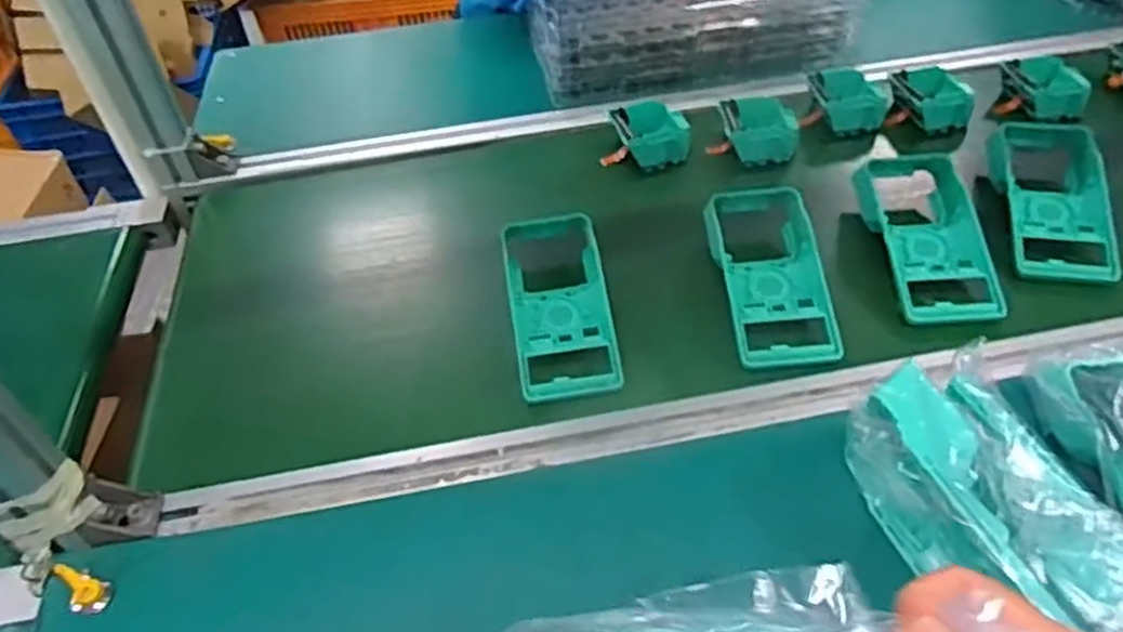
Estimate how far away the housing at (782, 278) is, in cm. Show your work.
Opposite edges: (750, 189), (797, 366)
True size ≈ 15.5 cm
Apparent size = sqrt((797 - 750)^2 + (366 - 189)^2) = 183 px
Focal length ≈ 770 px
Depth = focal length * true size / apparent size = 770 * 15.5 / 183 = 65.2 cm
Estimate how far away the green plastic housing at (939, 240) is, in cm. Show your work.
Opposite edges: (899, 155), (955, 323)
True size ≈ 15.2 cm
Apparent size = sqrt((955 - 899)^2 + (323 - 155)^2) = 177 px
Depth = focal length * true size / apparent size = 770 * 15.2 / 177 = 66.1 cm
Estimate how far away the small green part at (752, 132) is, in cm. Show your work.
Opposite edges: (706, 148), (797, 148)
True size ≈ 9.5 cm
Apparent size = 797 - 706 = 91 px
Depth = focal length * true size / apparent size = 770 * 9.5 / 91 = 80.4 cm
